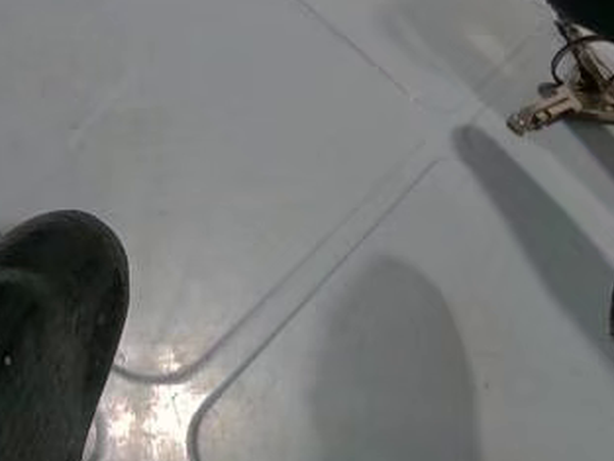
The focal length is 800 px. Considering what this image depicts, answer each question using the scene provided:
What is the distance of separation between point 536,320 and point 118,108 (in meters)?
0.09

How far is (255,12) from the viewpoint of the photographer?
0.19 meters

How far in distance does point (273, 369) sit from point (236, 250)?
0.93 inches

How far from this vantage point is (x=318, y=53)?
192mm

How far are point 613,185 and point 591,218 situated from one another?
21mm

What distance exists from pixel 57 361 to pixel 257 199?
0.230ft

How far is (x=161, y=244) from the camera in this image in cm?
12.8

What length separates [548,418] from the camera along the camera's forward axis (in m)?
0.13

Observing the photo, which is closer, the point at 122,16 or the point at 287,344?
the point at 287,344

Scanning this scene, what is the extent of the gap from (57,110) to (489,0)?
165 millimetres

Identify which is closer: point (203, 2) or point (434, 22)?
point (203, 2)

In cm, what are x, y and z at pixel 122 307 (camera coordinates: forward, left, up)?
(10.3, 2.4, -1.0)

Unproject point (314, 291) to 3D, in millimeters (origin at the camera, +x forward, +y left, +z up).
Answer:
(134, -1, -10)

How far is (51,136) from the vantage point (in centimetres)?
13.5

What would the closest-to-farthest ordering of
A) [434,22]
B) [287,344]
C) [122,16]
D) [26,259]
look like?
[26,259] < [287,344] < [122,16] < [434,22]

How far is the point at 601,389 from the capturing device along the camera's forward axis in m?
0.14

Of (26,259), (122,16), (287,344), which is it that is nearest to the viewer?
(26,259)

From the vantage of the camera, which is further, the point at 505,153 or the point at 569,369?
the point at 505,153

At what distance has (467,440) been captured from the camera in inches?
4.86

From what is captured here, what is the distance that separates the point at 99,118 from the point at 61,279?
0.218 feet

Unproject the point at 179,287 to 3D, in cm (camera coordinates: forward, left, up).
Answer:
(12.4, 2.0, -0.9)

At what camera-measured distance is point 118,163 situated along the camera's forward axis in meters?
0.14

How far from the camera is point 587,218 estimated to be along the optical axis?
184 millimetres
